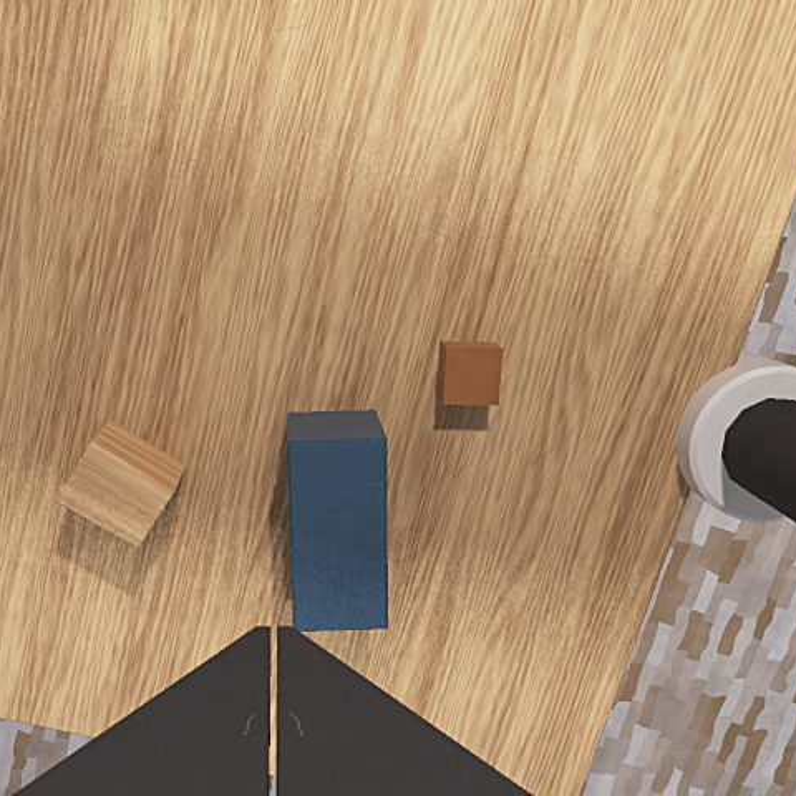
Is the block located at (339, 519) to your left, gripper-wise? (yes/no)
no
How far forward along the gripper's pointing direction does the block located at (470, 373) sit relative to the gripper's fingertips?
32.4 centimetres
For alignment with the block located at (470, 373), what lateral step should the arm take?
right 10.4 centimetres
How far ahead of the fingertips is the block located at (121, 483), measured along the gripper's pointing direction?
29.9 centimetres
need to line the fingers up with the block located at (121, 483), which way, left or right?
left
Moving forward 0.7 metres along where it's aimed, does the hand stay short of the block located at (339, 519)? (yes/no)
no
